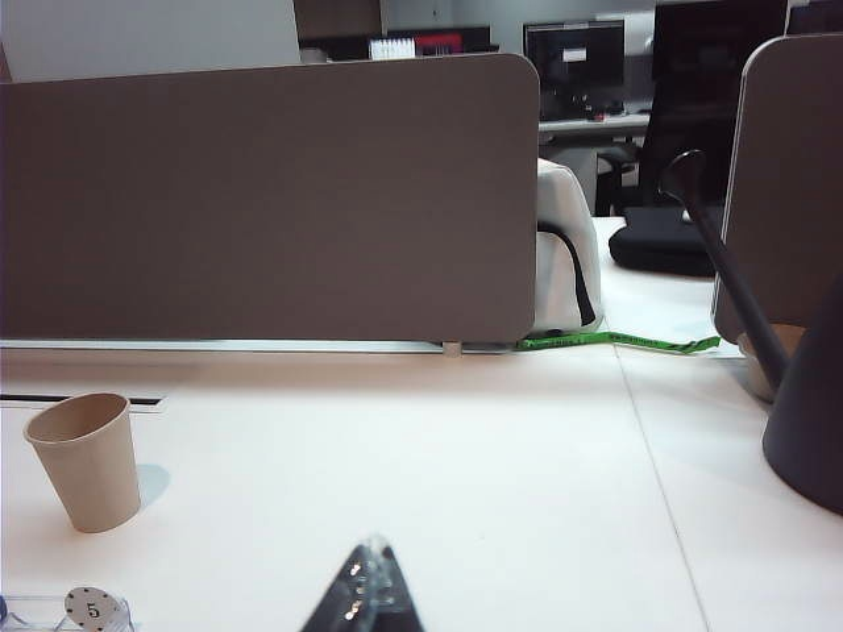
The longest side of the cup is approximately 0.111 metres.
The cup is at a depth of 0.450 metres.
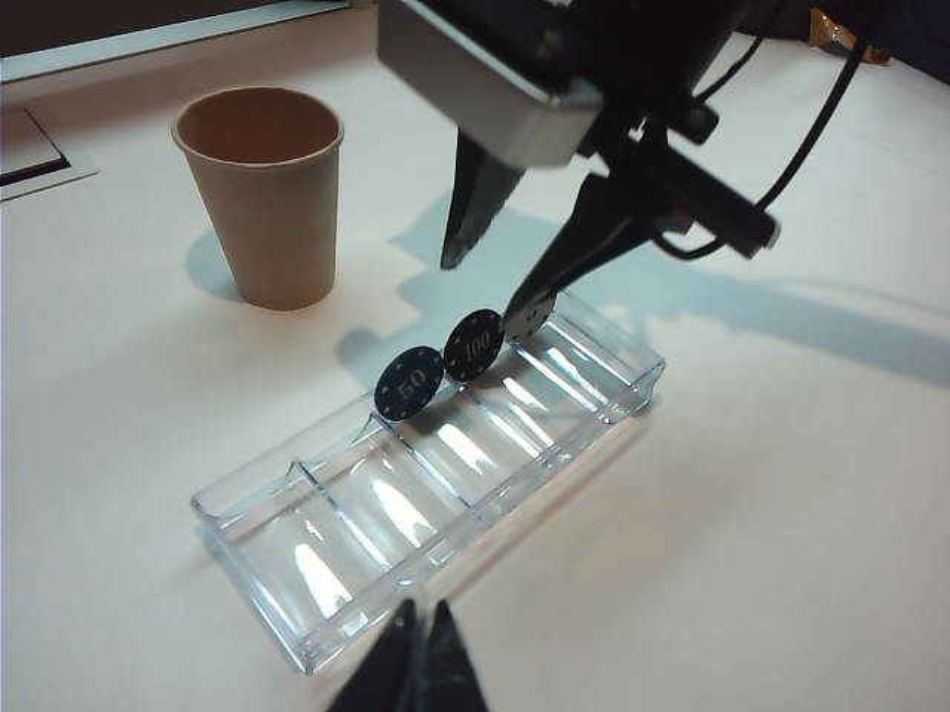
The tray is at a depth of 0.261 metres.
